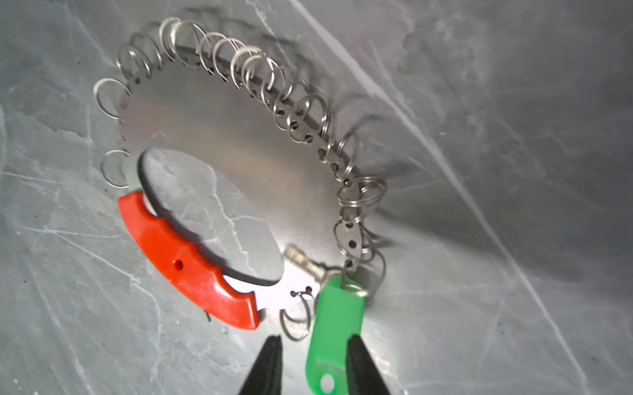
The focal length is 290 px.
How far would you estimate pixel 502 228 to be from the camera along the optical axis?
0.414ft

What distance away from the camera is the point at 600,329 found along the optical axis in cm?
12.0

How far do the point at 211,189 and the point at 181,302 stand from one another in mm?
74

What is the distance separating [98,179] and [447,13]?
0.23 m

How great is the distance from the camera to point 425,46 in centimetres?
12.6

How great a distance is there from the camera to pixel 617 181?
0.11m

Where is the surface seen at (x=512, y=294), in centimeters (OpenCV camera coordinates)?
(8.4, 3.9, 12.8)

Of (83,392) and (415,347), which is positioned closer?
(415,347)

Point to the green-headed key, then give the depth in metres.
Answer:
(335,328), 0.135 metres

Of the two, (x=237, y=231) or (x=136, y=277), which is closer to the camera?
(x=237, y=231)

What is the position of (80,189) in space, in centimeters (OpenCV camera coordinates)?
(-16.9, -0.6, 19.7)

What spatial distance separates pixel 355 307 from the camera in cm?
14.2

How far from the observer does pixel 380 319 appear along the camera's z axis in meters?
0.15

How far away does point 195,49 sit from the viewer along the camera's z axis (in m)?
0.16

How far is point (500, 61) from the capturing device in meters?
0.12

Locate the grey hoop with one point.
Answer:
(220, 118)

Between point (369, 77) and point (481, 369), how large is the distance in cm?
13.5

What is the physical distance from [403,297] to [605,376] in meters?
0.08

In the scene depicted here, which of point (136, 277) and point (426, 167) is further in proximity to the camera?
point (136, 277)
